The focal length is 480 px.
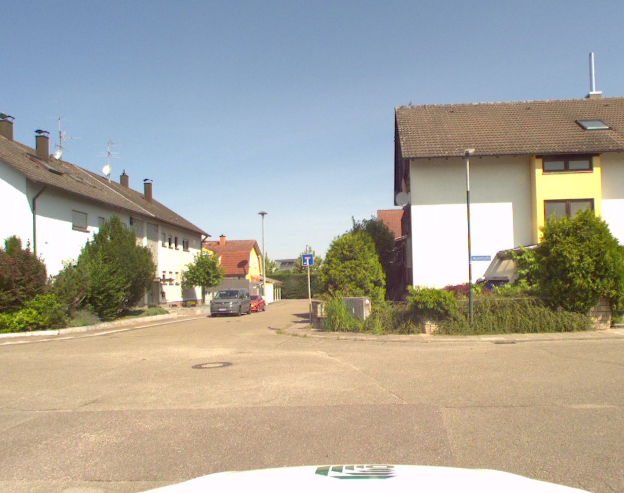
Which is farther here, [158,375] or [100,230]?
[100,230]

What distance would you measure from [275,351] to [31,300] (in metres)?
12.9

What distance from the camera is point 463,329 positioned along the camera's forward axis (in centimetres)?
1338

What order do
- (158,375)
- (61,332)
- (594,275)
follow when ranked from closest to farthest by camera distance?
1. (158,375)
2. (594,275)
3. (61,332)

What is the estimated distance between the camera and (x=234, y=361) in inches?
389

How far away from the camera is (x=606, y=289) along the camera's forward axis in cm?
1296

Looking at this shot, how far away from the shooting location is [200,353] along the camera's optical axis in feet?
38.0

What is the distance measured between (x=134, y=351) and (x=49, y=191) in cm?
1501

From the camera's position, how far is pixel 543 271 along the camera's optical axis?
14.1 metres

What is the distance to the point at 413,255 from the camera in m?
21.0

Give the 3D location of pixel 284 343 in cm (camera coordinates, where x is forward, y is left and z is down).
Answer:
(1334, 71, 266)

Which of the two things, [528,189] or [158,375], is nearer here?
[158,375]

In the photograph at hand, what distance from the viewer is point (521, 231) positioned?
20.4 m

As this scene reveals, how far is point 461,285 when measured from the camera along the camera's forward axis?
2056 centimetres

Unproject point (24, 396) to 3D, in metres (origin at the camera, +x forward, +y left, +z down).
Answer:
(7.35, 4.19, 2.20)

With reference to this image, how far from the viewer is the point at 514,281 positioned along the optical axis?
66.5ft

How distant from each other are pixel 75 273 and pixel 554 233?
61.2 ft

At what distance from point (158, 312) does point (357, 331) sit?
16.7 meters

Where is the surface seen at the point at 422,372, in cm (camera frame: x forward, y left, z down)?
(785, -187, 210)

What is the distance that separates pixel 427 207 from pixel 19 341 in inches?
637

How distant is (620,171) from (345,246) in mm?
12155

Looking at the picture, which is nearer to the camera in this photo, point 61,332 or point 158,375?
point 158,375

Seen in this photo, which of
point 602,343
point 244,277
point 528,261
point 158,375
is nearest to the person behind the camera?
point 158,375
